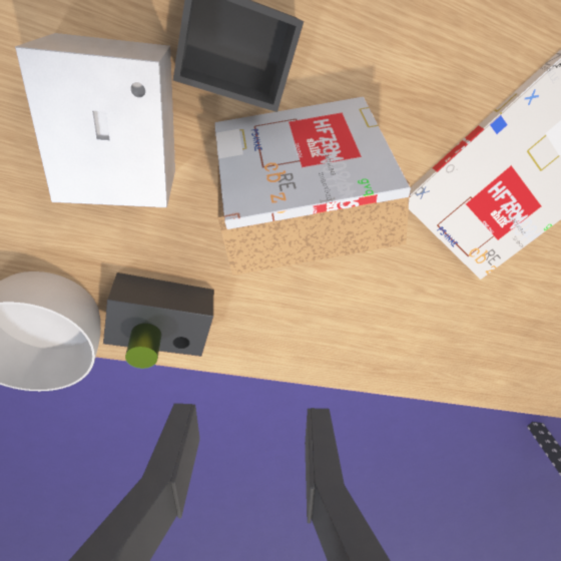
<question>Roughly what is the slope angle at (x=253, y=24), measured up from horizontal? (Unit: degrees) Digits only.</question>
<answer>0</answer>
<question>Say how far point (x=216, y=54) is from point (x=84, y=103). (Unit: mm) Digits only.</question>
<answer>100</answer>
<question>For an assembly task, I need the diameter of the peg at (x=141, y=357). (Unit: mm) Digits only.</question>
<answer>27</answer>
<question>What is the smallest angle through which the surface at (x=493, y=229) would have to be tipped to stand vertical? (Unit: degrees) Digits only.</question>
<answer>90</answer>
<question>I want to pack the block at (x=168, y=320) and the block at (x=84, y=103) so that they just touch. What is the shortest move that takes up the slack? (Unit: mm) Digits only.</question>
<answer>102</answer>
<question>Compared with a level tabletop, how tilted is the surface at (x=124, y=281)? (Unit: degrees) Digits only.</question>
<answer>90</answer>
